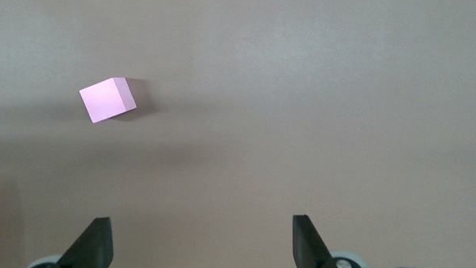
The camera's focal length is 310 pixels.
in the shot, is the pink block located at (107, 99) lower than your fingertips no
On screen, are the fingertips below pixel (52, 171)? yes
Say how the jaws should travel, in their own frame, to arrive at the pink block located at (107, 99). left: 0.176 m / up: 0.035 m / forward: 0.347 m
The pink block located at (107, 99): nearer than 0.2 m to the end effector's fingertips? no
